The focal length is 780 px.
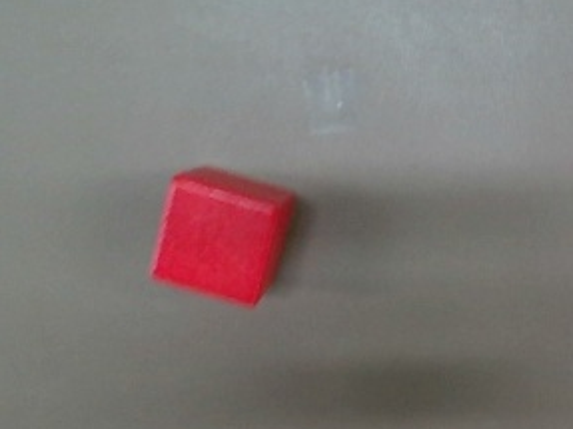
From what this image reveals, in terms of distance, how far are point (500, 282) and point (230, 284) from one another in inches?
5.43

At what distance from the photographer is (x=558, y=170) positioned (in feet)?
1.242

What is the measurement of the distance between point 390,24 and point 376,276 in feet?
0.404

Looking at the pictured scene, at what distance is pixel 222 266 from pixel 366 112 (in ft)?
0.340

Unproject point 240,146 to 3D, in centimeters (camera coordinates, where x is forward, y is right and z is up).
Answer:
(40.0, -2.1, 3.3)

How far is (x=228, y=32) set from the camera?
392 mm

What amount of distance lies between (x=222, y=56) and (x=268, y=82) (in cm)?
2.5

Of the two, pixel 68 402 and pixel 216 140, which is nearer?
pixel 216 140

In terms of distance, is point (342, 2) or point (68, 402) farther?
point (68, 402)

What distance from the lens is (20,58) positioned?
16.04 inches

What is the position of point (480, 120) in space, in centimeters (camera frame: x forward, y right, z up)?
(38.1, 9.5, 4.6)

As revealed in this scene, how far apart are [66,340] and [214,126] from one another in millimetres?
138

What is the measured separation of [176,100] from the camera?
15.77 inches

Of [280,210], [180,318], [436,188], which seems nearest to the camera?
[280,210]

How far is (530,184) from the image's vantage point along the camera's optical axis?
1.252 ft

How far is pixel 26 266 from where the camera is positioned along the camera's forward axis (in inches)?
16.66

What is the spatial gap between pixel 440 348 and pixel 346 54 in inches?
6.13

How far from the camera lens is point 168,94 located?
15.77 inches

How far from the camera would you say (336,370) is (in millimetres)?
409

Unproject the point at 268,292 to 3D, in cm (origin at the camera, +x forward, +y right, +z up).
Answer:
(40.9, -0.9, -4.1)

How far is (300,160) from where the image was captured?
1.300 ft

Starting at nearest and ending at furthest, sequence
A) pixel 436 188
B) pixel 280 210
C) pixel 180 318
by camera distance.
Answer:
pixel 280 210 → pixel 436 188 → pixel 180 318
